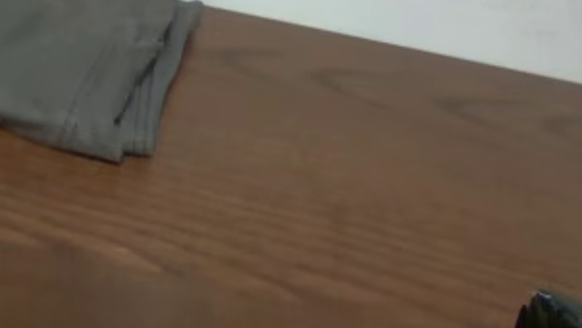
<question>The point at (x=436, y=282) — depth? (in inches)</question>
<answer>14.3 in.</answer>
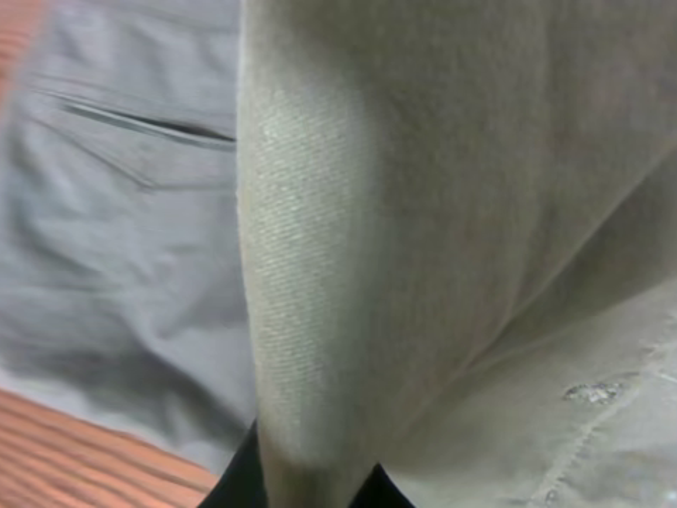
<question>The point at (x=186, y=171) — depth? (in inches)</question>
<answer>8.8 in.</answer>
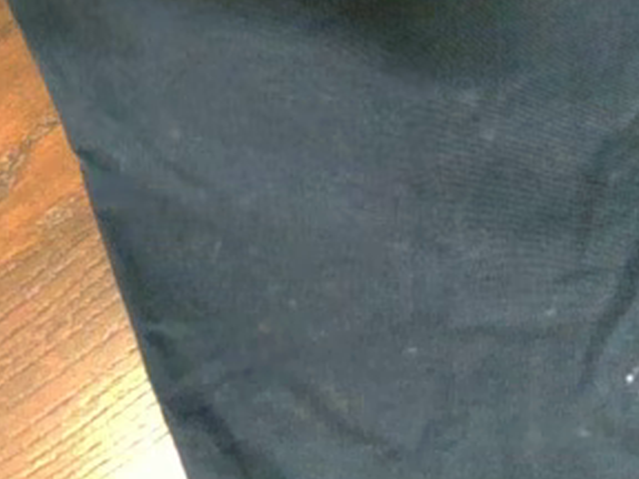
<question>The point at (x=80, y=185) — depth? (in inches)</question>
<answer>7.7 in.</answer>
